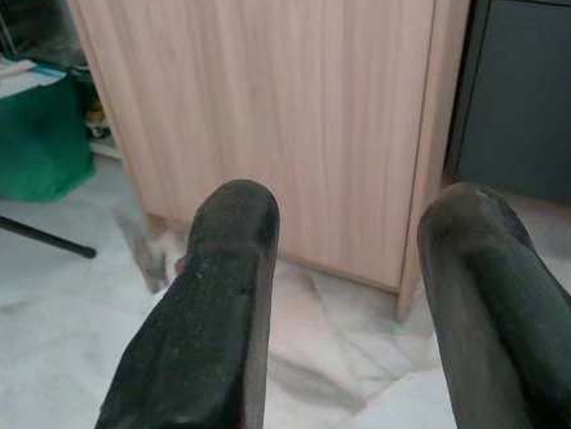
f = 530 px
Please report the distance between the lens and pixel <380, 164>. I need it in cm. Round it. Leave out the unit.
77
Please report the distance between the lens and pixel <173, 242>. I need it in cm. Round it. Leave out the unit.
118
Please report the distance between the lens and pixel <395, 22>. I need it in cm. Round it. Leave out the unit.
61
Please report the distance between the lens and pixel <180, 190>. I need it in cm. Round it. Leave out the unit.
103
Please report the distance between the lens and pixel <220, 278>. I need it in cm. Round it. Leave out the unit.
7
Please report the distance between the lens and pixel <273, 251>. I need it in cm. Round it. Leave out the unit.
10
